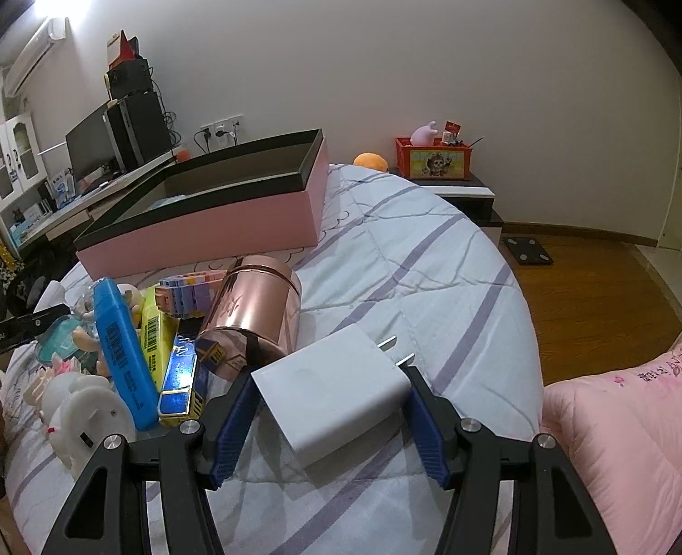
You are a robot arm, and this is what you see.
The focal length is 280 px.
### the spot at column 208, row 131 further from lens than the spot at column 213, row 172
yes

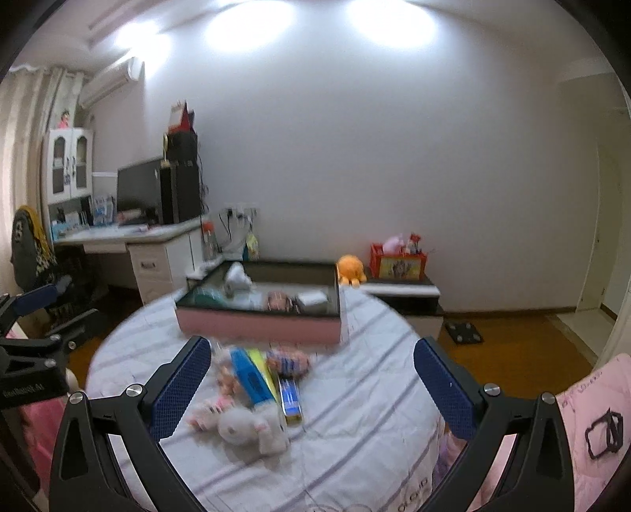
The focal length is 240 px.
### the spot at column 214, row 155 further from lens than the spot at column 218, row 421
yes

